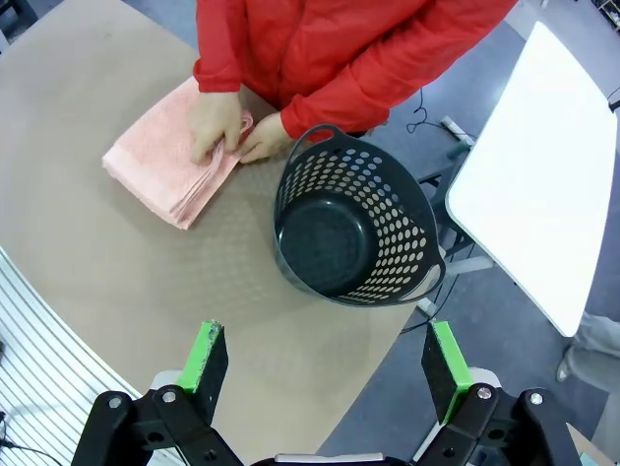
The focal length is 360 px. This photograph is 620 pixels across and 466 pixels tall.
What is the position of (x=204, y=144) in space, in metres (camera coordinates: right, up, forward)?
(-0.174, 0.146, 0.558)

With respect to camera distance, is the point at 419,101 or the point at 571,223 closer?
the point at 571,223

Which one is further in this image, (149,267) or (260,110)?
(260,110)

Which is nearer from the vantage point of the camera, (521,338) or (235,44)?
(235,44)

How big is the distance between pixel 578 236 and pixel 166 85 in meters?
1.22

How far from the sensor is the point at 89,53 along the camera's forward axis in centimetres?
65.1

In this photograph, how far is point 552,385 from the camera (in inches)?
69.80

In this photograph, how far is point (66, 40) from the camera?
0.64 m

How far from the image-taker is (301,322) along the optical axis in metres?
0.64

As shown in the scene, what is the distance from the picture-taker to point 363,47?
0.51 meters

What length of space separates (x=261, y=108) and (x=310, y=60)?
19.6 centimetres

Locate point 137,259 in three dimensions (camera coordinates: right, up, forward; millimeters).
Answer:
(-314, -47, 595)

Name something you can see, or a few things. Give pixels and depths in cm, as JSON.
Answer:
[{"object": "towel", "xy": [165, 161], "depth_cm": 58.3}]

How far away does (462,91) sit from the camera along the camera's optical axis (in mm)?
2075

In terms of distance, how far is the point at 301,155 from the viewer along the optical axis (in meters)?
0.48

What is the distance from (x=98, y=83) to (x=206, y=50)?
340 mm

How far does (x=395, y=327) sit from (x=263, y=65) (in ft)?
1.92

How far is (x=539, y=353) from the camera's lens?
1.79 metres
